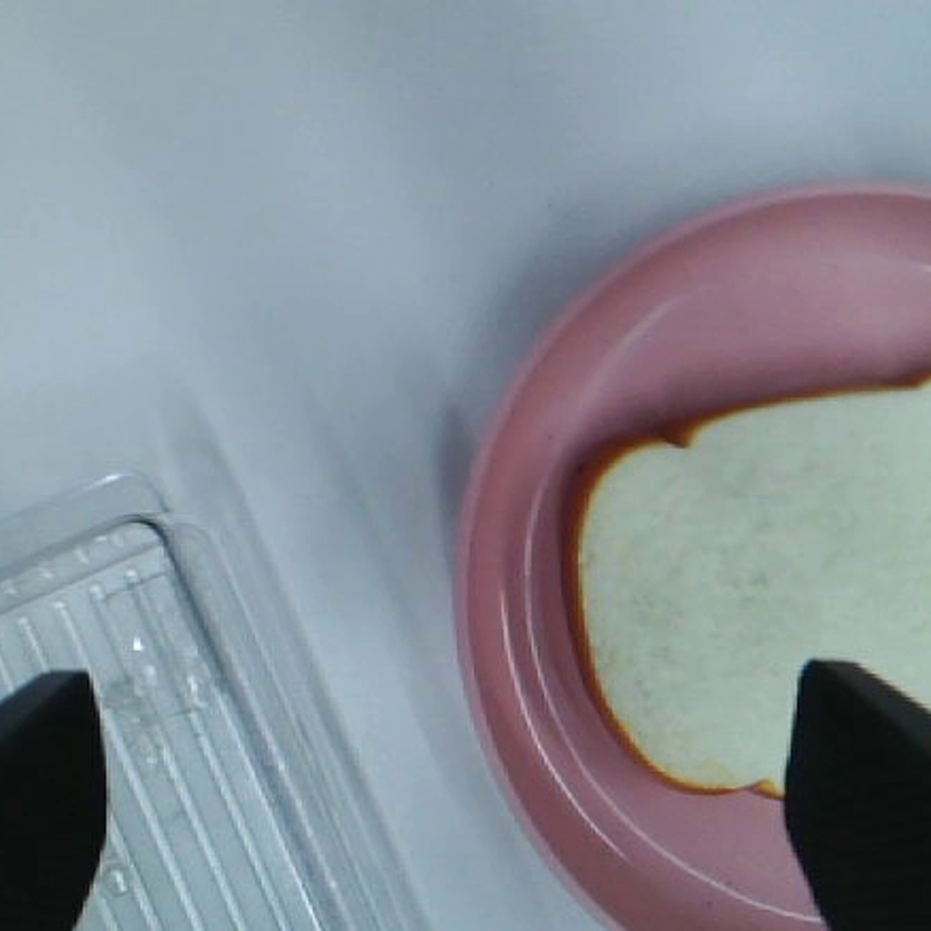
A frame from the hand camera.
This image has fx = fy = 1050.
To line the hand up with the plate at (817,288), how far left or right, and how far up or down?
A. right: 4.1 inches, then up: 0.6 inches B. left: 4.1 inches, then up: 0.6 inches
Answer:
A.
Along the tool's pointing axis, how far past the tip is the plate?
A. 0.9 inches B. 7.0 inches C. 1.8 inches D. 3.5 inches
Answer:
B.
